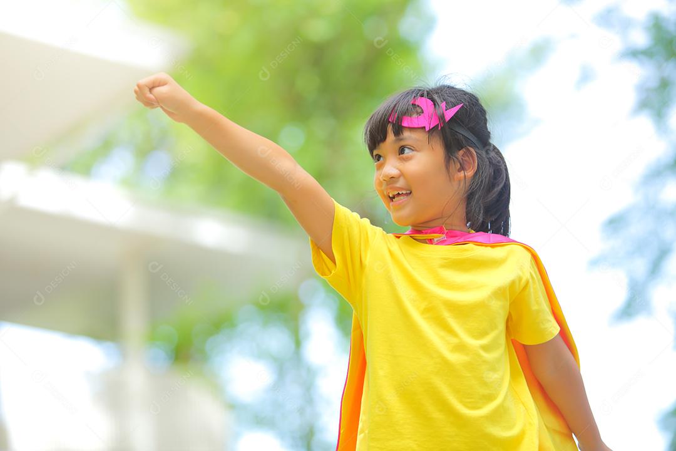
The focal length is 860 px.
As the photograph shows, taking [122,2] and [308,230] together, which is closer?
[308,230]

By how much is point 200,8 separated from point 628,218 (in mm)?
4798

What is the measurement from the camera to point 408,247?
153 centimetres

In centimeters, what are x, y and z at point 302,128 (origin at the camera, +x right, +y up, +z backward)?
(-35, 95, -840)

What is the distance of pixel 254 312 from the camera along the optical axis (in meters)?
9.70

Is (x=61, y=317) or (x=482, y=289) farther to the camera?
(x=61, y=317)

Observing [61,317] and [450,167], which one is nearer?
[450,167]

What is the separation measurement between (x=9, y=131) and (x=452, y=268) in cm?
420

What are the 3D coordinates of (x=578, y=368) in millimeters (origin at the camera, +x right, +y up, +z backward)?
(444, -263, -1586)

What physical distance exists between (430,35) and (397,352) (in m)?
7.16

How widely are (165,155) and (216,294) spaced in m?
2.79

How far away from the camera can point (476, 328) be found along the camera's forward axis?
1437 millimetres

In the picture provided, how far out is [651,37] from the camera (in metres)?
5.88

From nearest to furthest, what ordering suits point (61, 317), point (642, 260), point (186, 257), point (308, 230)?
point (308, 230)
point (642, 260)
point (186, 257)
point (61, 317)

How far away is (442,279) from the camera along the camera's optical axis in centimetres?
148

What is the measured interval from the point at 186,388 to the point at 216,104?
3.09 metres

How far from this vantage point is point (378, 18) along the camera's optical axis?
8109 mm

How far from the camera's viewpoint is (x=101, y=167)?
10.7 meters

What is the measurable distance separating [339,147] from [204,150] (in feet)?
5.28

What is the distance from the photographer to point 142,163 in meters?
10.5

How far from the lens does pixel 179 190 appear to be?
30.0 ft

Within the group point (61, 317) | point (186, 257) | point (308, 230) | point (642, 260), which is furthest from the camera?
point (61, 317)

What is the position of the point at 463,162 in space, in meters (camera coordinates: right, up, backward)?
(0.24, 0.12, -1.62)
